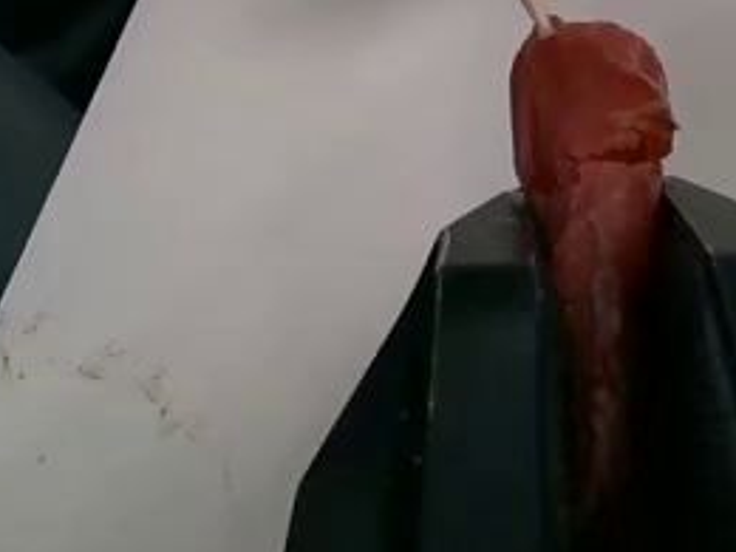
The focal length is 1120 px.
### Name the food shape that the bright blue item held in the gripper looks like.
It's reddish-brown, not blue; a sausage.

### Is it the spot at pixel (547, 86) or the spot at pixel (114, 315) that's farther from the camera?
spot at pixel (114, 315)

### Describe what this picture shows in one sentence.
A dark gripper holds a reddish-brown, sausage-like item with a thin pale stick at its end, above a whitish surface with some dark smudges.

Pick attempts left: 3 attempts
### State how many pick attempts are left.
There are 3 attempts left.

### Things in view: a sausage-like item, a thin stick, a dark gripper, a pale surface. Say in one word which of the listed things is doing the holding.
Gripper

